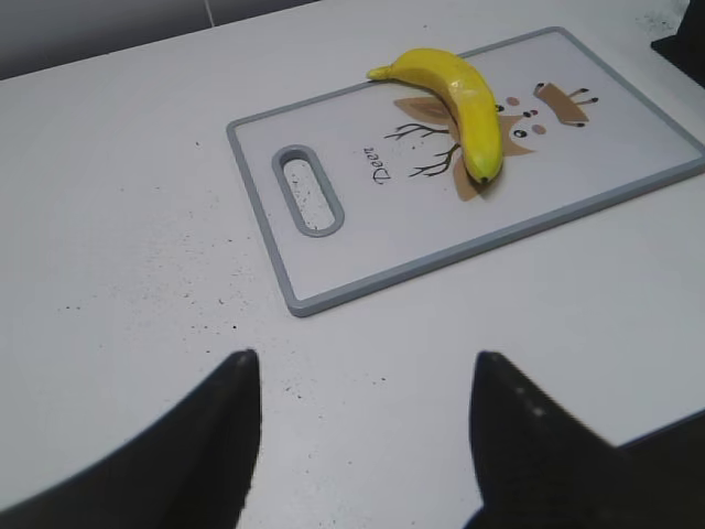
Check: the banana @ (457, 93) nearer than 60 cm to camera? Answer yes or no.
yes

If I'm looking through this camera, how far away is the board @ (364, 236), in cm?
41.3

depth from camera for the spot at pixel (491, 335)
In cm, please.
36.2

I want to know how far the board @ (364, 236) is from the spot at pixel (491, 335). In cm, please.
12.0

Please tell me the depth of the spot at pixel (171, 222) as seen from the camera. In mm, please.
442

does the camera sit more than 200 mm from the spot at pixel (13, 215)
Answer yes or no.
yes

